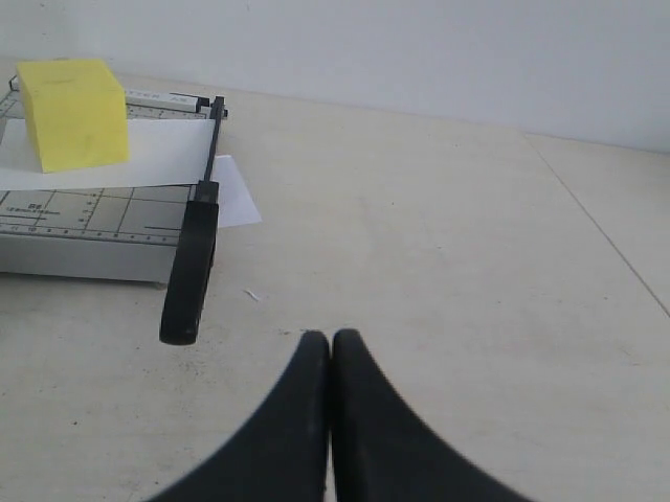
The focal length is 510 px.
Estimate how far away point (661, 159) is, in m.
0.737
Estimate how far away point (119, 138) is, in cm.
40.2
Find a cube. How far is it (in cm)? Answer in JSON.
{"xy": [72, 114], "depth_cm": 37.2}
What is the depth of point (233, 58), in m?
0.636
